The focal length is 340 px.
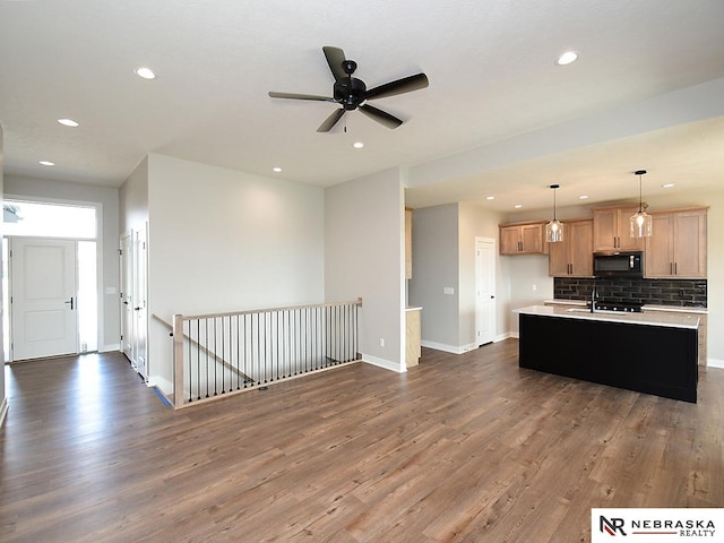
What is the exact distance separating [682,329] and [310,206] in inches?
228

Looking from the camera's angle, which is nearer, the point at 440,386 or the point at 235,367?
the point at 440,386

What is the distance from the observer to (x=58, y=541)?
203cm

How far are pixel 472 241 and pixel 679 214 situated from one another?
11.0ft

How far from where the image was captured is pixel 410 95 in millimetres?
3141

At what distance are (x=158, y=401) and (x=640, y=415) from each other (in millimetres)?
5515

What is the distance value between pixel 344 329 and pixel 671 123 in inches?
197

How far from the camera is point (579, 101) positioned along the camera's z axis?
3.27 meters

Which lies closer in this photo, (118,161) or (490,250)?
(118,161)

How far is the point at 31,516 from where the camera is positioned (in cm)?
223

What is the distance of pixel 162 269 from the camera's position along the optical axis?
4805mm

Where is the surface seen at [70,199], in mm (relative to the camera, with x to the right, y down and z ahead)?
(-5313, -1310, 6234)

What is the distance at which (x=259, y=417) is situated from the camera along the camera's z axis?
12.1ft

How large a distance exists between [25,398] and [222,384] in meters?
2.27

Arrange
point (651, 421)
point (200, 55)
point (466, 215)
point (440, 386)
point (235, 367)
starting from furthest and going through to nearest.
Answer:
point (466, 215) → point (235, 367) → point (440, 386) → point (651, 421) → point (200, 55)

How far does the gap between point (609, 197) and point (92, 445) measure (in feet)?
26.7

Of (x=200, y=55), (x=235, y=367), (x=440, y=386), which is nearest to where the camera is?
(x=200, y=55)

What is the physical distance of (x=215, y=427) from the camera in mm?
3479

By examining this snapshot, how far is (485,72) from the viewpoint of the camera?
281 centimetres

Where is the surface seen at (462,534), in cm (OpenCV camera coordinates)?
(61, 159, 207)

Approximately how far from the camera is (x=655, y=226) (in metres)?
6.00

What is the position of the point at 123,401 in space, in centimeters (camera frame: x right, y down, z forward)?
(-288, 157, 414)

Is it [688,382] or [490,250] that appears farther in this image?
[490,250]
